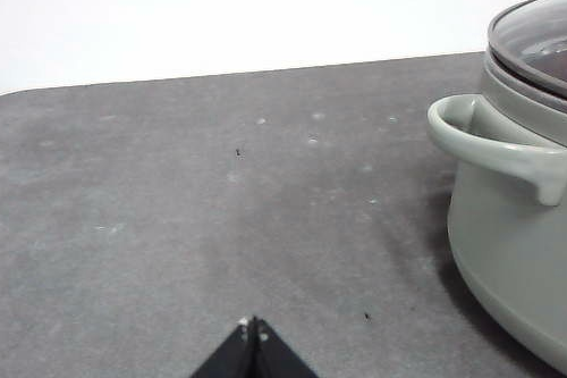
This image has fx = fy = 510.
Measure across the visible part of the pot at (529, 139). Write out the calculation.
True size ≈ 17.6 cm
Edges: (517, 6), (517, 338)
Apparent size = 338 − 6 = 332 px
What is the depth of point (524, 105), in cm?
21.7
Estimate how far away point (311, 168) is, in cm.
46.7
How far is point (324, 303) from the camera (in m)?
0.313
